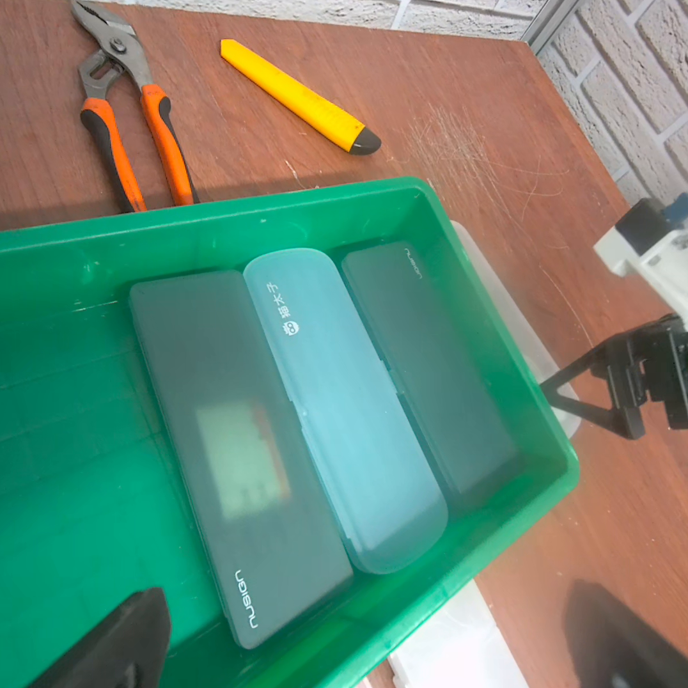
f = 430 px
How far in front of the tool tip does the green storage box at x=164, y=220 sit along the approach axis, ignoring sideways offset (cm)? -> 17.9
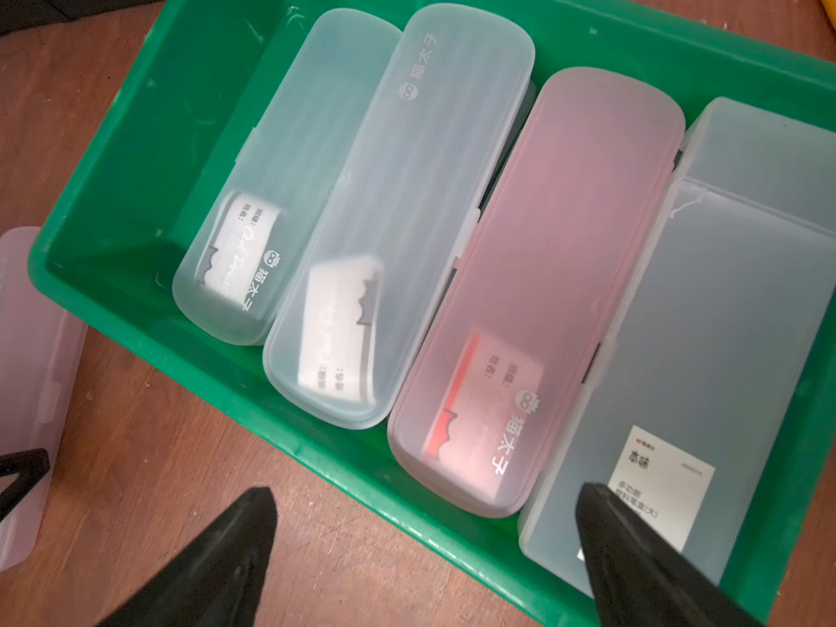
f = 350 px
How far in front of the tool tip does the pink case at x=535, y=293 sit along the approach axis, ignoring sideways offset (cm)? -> 9.6
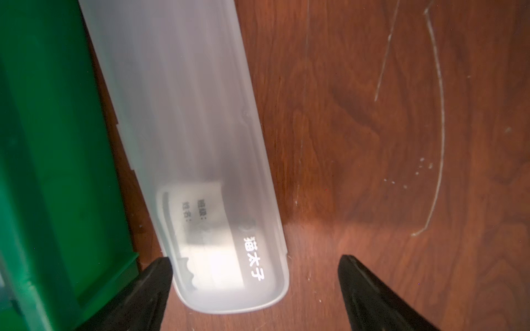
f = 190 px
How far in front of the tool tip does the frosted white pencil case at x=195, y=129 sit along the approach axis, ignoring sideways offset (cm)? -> 4.5
